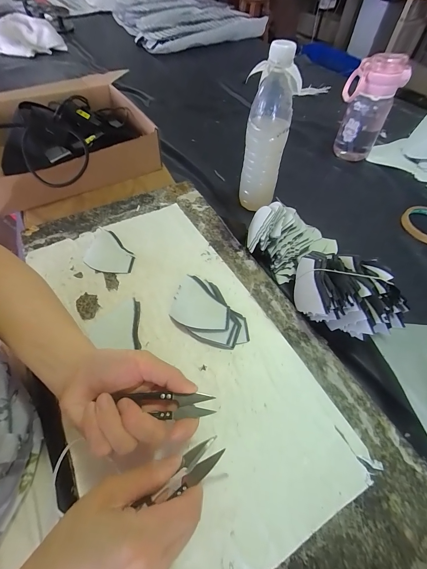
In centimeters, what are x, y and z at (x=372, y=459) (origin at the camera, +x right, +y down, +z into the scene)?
(15.6, 17.1, 26.3)

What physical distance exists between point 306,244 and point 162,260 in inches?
8.58

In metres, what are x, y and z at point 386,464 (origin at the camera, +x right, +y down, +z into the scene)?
(0.169, 0.176, 0.262)

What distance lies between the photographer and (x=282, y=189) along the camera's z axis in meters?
0.567

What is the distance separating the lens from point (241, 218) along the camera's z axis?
502 millimetres

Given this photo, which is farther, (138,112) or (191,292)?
(138,112)

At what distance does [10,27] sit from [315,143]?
3.898ft

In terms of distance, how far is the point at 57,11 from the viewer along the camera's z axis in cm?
115.2

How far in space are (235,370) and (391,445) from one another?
172 mm

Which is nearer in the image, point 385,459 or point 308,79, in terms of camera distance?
point 385,459

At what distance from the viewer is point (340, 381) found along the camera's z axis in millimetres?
307

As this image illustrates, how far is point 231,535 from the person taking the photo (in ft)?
0.744

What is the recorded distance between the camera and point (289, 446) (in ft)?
0.864

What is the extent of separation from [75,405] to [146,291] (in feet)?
0.563

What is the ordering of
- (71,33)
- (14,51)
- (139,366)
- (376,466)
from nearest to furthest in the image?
(139,366) < (376,466) < (14,51) < (71,33)

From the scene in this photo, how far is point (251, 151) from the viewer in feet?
1.424

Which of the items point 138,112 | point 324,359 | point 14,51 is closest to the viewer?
point 324,359

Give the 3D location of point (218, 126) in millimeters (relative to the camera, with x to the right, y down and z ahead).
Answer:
(14, -451, 764)

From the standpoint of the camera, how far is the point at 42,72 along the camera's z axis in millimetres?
956

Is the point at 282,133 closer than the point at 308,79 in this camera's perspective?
Yes

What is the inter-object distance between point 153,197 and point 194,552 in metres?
0.470

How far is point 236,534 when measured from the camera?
227 millimetres

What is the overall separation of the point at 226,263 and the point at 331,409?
0.751 feet
